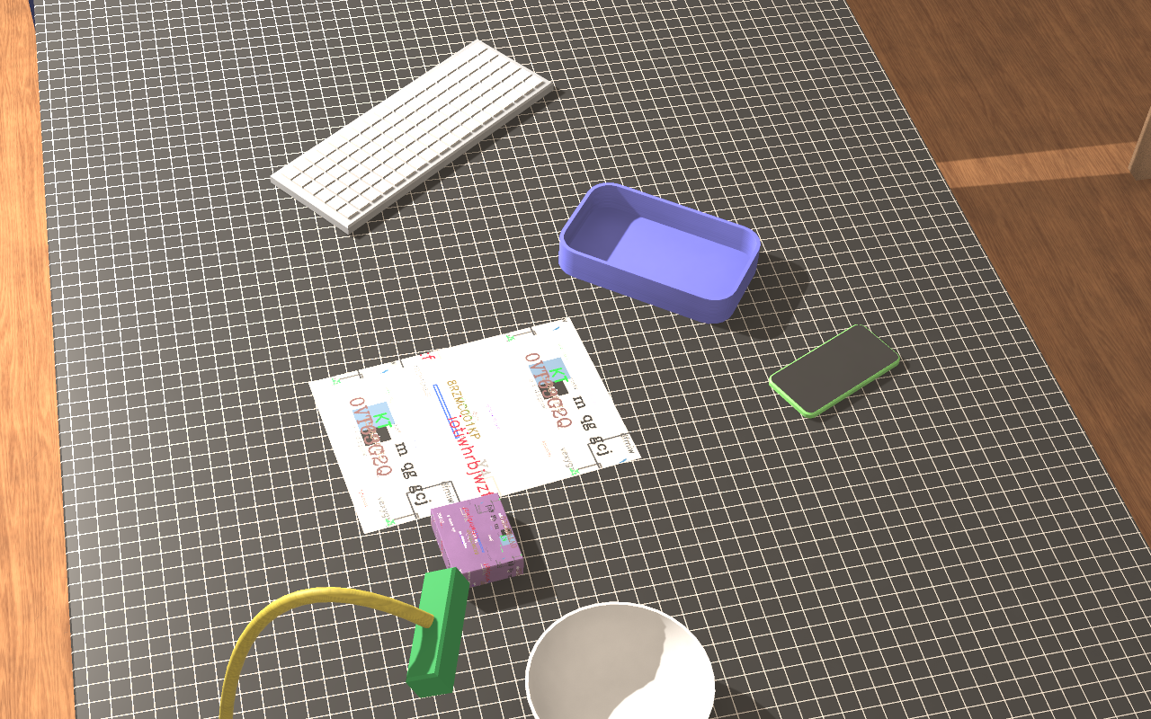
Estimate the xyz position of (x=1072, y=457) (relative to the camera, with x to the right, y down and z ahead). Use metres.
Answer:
(0.521, 0.103, 1.840)

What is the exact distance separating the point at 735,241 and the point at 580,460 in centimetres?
36.3

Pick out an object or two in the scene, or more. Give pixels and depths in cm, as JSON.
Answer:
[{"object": "tray", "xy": [659, 252], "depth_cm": 201.3}, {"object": "keyboard", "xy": [411, 136], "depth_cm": 211.1}]

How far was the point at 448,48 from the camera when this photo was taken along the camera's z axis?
7.384 feet

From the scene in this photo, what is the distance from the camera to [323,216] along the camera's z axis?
6.652ft

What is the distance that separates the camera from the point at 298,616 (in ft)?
5.471

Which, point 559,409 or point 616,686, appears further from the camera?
point 559,409

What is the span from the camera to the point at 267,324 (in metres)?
1.917

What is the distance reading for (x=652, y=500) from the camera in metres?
1.778

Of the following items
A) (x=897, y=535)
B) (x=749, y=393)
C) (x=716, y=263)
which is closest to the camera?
(x=897, y=535)

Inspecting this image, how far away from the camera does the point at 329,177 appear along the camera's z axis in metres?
2.054

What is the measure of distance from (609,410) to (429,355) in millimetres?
206

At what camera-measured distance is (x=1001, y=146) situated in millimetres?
3093

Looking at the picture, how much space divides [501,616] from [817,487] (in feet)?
1.181

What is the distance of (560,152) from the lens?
212.7cm

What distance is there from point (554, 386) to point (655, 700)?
0.395 metres

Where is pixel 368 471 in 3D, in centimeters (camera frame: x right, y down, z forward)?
(-21.1, 11.4, 178.7)

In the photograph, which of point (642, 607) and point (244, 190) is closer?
point (642, 607)
